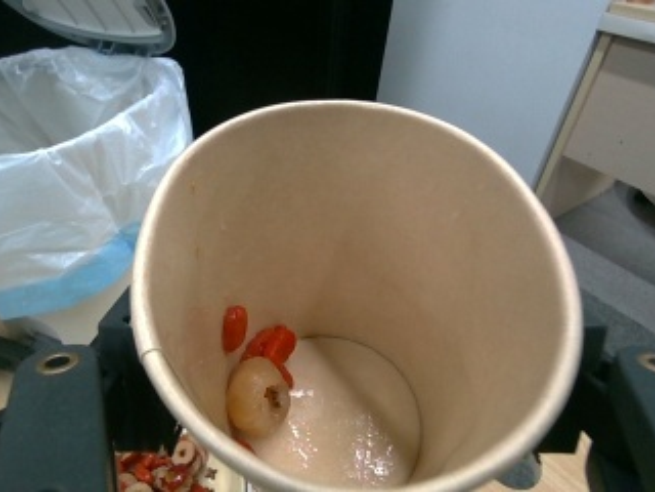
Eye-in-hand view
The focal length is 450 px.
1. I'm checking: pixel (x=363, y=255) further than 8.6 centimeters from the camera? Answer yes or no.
yes
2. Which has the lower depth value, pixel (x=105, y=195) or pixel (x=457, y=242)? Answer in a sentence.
In this photo, of pixel (x=105, y=195) and pixel (x=457, y=242), the one closer to the camera is pixel (x=457, y=242).
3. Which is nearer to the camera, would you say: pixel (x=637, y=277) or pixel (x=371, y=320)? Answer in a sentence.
Comparing how far pixel (x=637, y=277) and pixel (x=371, y=320) are from the camera, the nearer is pixel (x=371, y=320).
